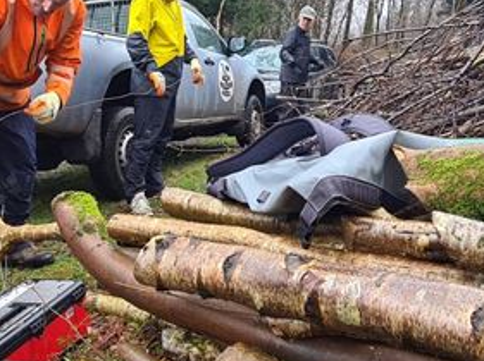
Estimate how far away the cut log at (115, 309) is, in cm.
279.3
